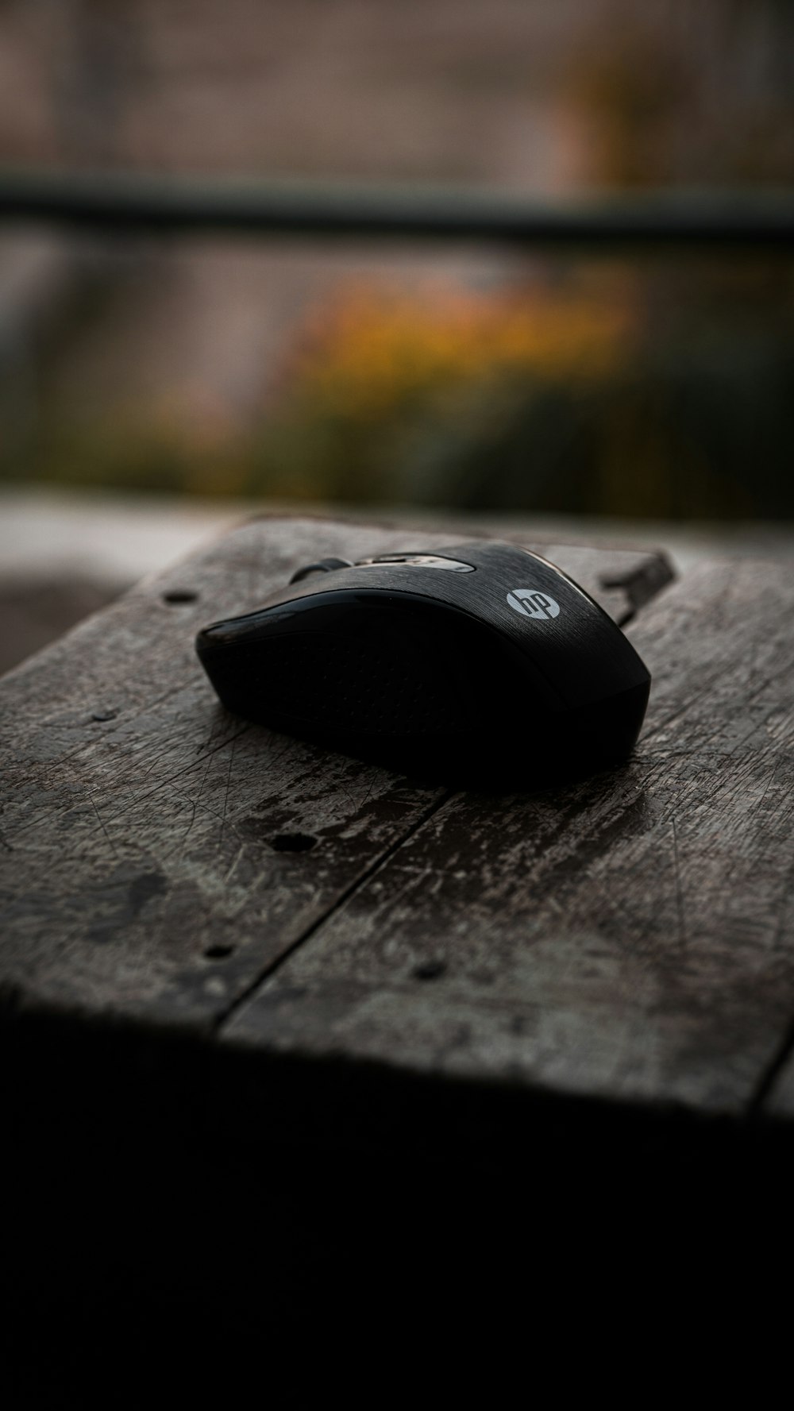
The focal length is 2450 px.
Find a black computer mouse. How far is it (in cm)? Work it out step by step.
Position in the image: (437, 664)
Opposite edges: (196, 642), (649, 684)
Size in the image = sqrt((649 - 196)^2 + (684 - 642)^2) = 455 px
Physical size: about 9.5 cm
Depth = focal length * physical size / size in the image = 2450 * 9.5 / 455 = 51.2 cm
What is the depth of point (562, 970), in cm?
43.9
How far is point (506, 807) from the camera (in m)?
0.500
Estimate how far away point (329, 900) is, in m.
0.464
